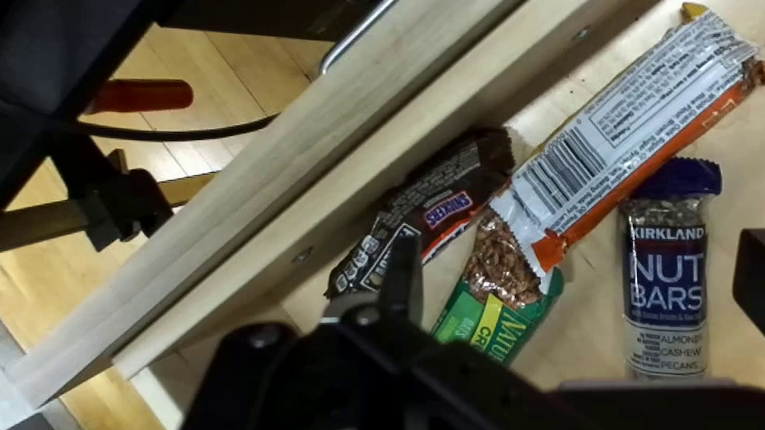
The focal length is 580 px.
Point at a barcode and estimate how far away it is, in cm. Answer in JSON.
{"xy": [569, 164], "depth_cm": 24.1}
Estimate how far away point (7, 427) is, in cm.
149.4
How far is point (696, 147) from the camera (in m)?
0.258
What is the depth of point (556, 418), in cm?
7.8
